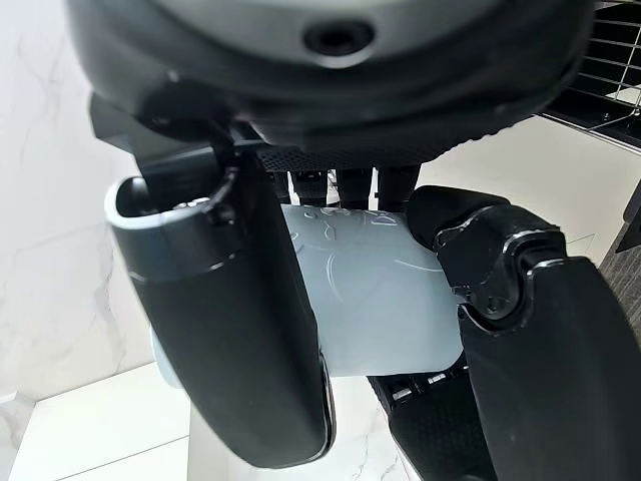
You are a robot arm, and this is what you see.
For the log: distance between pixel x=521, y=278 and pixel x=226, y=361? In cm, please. 8.8
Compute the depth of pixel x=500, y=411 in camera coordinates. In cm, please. 9.1
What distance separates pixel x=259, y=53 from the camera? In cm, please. 4.3
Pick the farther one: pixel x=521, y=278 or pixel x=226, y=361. pixel x=521, y=278
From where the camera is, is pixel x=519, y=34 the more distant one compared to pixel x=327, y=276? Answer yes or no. no
